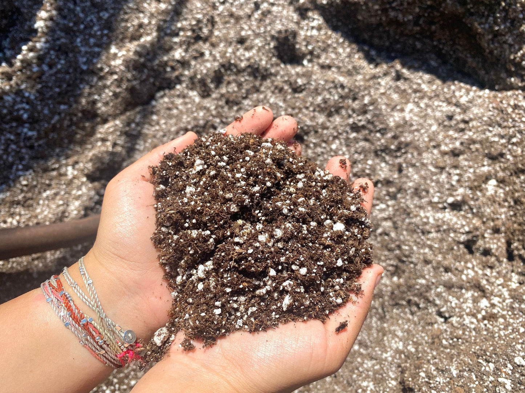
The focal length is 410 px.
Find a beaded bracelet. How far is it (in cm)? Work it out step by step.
Pixel: (88, 327)
Edges: (52, 276), (128, 362)
Apparent size = √((128 - 52)² + (362 - 276)²) = 115 px
Physical size ≈ 6.3 cm
Depth = focal length × physical size / apparent size = 410 × 6.3 / 115 = 22.5 cm
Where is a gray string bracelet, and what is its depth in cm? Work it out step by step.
Pixel: (87, 337)
Edges: (48, 280), (118, 366)
Apparent size = √((118 - 48)² + (366 - 280)²) = 111 px
Physical size ≈ 6.1 cm
Depth = focal length × physical size / apparent size = 410 × 6.1 / 111 = 22.5 cm
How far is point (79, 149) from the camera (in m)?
0.296
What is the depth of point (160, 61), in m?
0.298
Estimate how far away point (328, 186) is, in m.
0.235
